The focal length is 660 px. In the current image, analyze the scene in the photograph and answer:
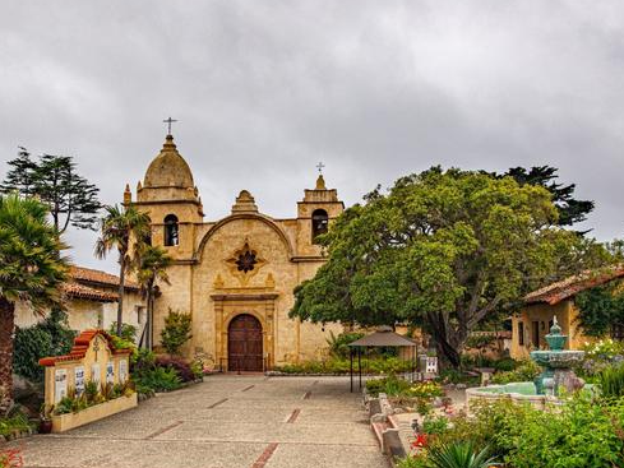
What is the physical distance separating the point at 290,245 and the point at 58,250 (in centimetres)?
1823

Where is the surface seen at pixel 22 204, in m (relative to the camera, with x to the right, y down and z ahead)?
(-6.21, -0.63, 14.01)

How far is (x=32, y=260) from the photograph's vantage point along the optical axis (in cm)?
1359

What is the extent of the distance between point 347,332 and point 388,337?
9980mm

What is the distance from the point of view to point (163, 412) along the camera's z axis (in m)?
17.1

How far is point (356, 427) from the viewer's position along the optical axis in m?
14.2

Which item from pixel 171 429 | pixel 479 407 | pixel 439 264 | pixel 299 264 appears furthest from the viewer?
pixel 299 264

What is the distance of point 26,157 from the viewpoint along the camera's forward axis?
125ft

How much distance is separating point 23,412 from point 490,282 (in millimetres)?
14393

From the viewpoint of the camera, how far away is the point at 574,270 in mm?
21069

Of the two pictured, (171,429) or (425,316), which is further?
(425,316)

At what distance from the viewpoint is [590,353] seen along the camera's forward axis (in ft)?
52.8

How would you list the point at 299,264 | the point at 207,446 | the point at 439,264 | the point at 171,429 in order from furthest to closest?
the point at 299,264 → the point at 439,264 → the point at 171,429 → the point at 207,446

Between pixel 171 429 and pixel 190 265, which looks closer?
pixel 171 429

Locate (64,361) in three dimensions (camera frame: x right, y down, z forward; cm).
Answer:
(-547, 282, 1453)

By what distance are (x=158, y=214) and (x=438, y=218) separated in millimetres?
16931

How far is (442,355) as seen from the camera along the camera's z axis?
23406mm

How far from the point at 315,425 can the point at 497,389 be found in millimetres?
4097

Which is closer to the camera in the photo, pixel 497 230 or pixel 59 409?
pixel 59 409

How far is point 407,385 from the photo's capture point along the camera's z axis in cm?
1787

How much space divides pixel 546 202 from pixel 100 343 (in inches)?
553

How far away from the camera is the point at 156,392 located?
867 inches

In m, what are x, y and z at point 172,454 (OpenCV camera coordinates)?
(-2.37, 3.75, 11.23)
